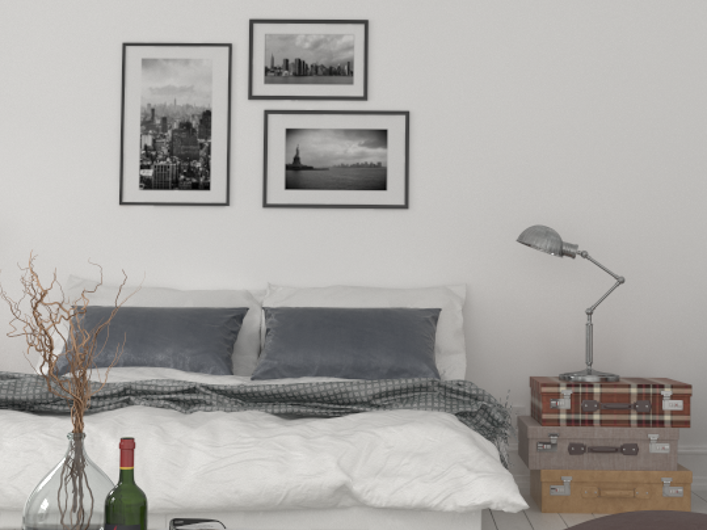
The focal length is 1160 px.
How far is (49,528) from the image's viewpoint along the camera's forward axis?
93.8 inches

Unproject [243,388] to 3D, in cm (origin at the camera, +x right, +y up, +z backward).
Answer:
(-37, -41, -390)

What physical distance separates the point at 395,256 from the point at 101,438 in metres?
2.50

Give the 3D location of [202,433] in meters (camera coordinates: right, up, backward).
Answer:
(-0.45, -0.50, -3.49)

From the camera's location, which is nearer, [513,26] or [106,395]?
[106,395]

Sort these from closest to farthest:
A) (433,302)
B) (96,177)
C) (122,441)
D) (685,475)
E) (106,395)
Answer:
(122,441) < (106,395) < (685,475) < (433,302) < (96,177)

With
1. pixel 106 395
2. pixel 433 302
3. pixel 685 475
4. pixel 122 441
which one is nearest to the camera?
pixel 122 441

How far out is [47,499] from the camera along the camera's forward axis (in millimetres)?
2404

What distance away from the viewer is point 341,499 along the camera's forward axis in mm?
3391

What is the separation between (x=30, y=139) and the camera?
5854mm

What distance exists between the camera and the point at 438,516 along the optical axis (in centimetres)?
342

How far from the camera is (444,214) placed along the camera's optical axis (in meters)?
5.73

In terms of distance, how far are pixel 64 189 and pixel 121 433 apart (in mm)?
2591

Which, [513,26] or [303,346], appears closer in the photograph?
[303,346]

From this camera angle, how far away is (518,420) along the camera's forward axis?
17.7 ft

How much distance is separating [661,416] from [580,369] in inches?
30.3

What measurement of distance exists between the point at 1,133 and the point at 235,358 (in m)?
1.69

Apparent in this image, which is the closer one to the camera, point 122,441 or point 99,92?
point 122,441

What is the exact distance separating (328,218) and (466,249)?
698mm

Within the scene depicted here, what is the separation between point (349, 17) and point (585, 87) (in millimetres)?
1223

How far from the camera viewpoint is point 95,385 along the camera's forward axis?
162 inches

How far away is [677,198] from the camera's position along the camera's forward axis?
5672mm

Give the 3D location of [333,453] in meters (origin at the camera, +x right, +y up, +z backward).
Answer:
(-0.06, -0.55, -3.38)
